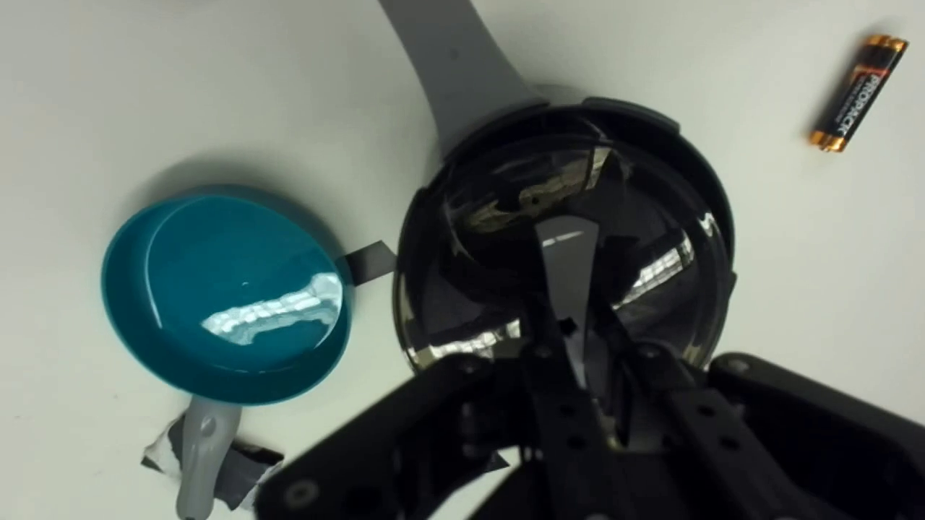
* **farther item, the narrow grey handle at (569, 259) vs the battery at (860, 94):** battery
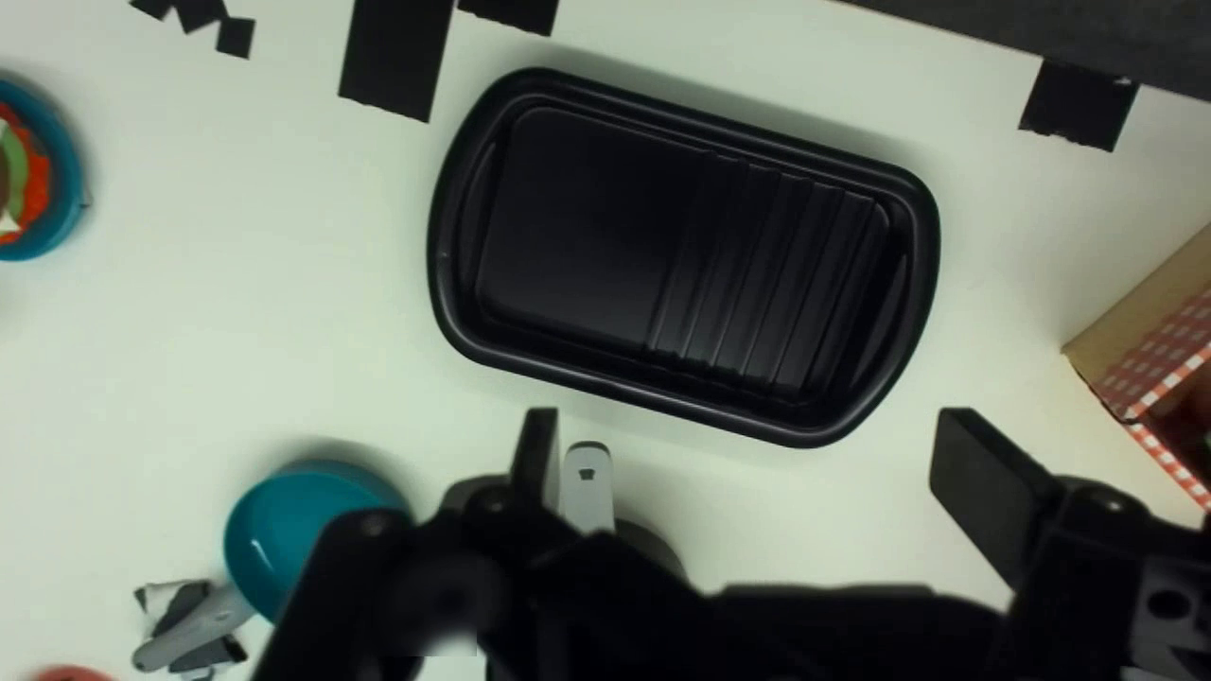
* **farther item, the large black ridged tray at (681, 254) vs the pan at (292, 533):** pan
